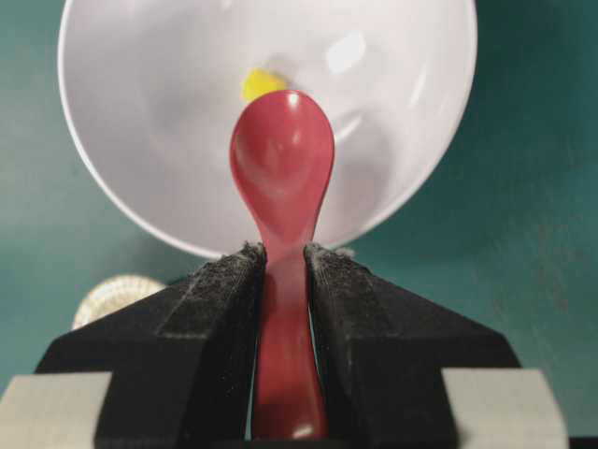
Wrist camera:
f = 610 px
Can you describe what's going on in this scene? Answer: A black gripper is holding a red spoon over a white bowl on a dark green surface. A small yellow piece lies in the bowl, partly hidden by the spoon. A pale, round object is partly visible at the lower left.
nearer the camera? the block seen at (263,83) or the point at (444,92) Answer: The point at (444,92)
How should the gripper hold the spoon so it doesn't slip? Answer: Keep a firm, even grip on the handle with both fingers and move it smoothly.
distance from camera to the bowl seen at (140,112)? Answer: 25.0 centimeters
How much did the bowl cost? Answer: The photo doesn't show the bowl's price, so I can't tell.
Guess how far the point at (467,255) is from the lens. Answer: 26.2 centimeters
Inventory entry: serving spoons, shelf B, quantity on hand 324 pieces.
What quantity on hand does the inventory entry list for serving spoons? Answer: The entry lists 324 pieces on hand.
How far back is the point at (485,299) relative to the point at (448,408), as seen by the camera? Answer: 18.7 centimeters
